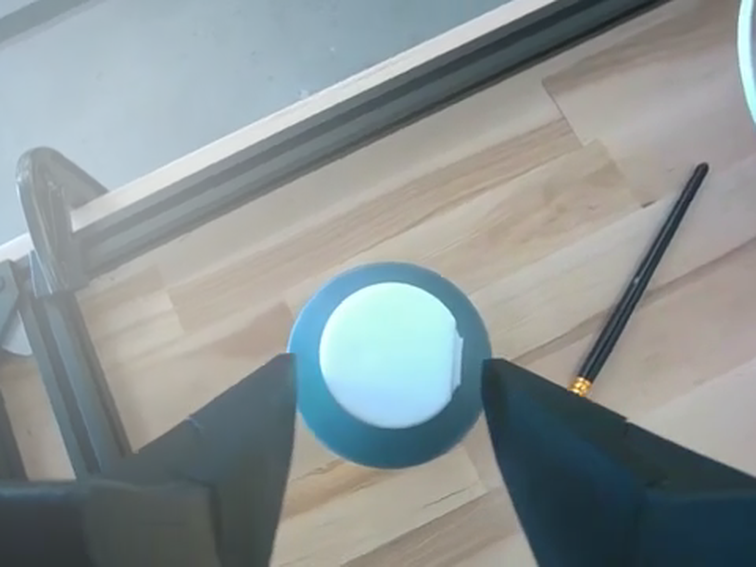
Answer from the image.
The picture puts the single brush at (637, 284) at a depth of 24.9 cm.
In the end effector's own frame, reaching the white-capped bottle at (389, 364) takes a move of 0.1 cm left, 0.7 cm up and 0.8 cm back.
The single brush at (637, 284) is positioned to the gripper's right.
